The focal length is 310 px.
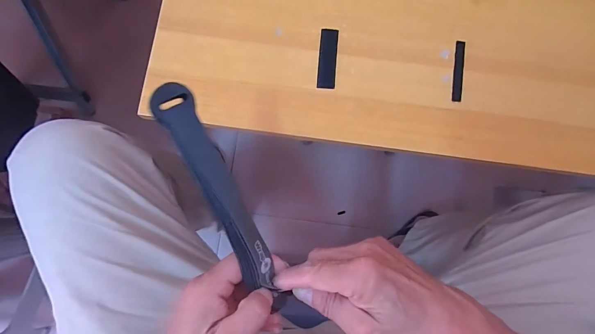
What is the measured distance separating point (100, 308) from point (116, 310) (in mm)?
14

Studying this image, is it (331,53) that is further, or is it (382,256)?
(331,53)

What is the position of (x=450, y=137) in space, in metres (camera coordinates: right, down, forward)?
(0.163, -0.031, 0.332)

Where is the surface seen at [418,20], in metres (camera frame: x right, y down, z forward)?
(0.136, -0.165, 0.351)

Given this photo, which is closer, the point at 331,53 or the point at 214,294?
the point at 214,294

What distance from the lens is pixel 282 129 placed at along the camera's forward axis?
0.321 m

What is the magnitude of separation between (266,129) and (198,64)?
3.95 inches

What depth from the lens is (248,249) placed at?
244 millimetres

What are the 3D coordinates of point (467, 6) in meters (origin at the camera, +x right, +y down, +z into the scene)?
(0.193, -0.183, 0.356)

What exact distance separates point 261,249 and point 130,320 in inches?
6.52

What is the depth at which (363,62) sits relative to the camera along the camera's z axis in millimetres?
340

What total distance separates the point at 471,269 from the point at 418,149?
0.197m

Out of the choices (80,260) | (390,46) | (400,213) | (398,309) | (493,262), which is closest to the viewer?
(398,309)

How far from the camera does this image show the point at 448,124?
1.090ft

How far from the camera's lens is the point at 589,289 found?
1.130 ft

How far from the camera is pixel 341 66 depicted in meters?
0.339

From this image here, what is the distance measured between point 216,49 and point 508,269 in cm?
41.9

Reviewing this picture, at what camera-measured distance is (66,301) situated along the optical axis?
0.297 metres

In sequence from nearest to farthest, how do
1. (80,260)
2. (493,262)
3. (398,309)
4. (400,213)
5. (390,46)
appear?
(398,309) < (80,260) < (390,46) < (493,262) < (400,213)

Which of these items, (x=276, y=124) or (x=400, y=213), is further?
(x=400, y=213)

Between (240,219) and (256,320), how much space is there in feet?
0.243

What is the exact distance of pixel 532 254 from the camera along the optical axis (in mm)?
359

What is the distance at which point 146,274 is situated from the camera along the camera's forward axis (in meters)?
0.321
